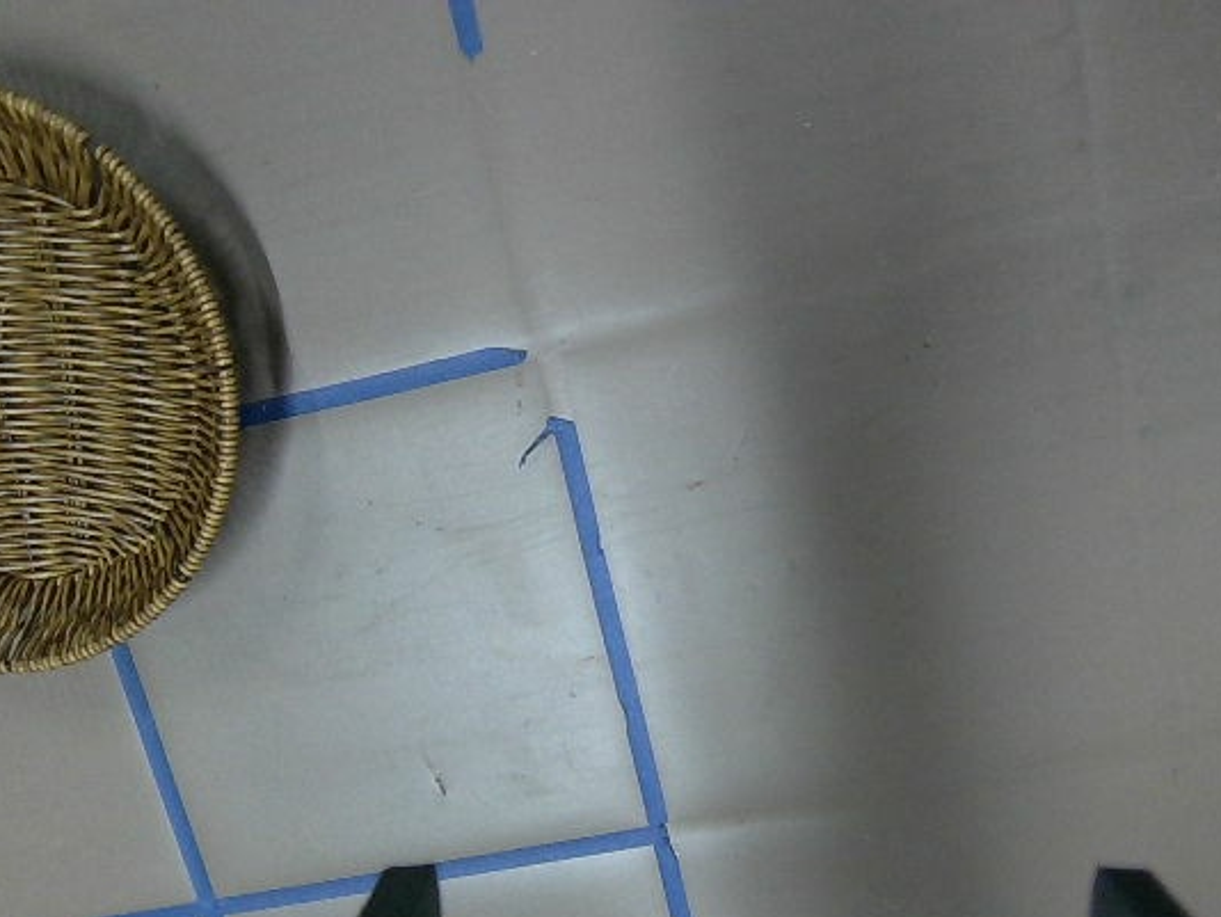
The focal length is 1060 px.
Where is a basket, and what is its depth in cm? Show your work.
Pixel: (78, 378)
Opposite edges: (77, 129), (77, 659)
Size in pixels = 659 − 129 = 530 px
Actual size ≈ 22.3 cm
Depth = focal length × actual size / size in pixels = 1060 × 22.3 / 530 = 44.6 cm
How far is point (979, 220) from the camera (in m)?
0.435
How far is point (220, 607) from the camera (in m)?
0.500
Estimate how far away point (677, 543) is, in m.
0.477
